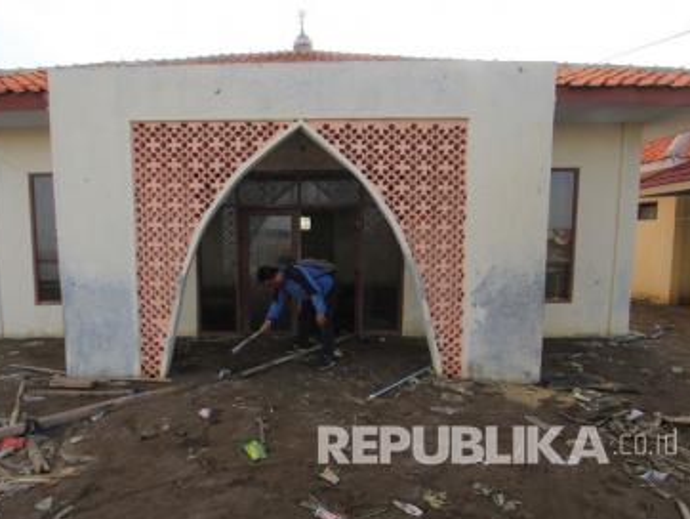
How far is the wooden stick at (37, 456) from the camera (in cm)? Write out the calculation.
Endpoints: (29, 436), (43, 473)
Actual span ≈ 31.7 cm
Span in pixels = sqrt((43 - 29)^2 + (473 - 436)^2) = 40 px
Focal length ≈ 460 px
Depth = focal length * actual span / span in pixels = 460 * 31.7 / 40 = 364.6 cm
